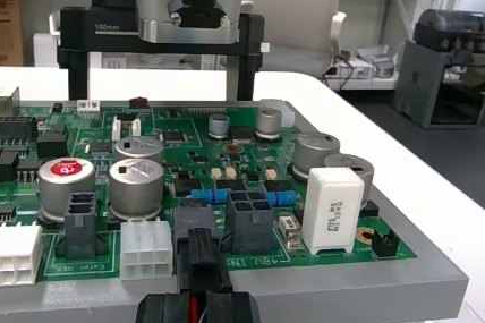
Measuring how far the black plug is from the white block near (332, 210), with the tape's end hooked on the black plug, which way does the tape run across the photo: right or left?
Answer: right
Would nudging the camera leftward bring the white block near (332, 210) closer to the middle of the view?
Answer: no
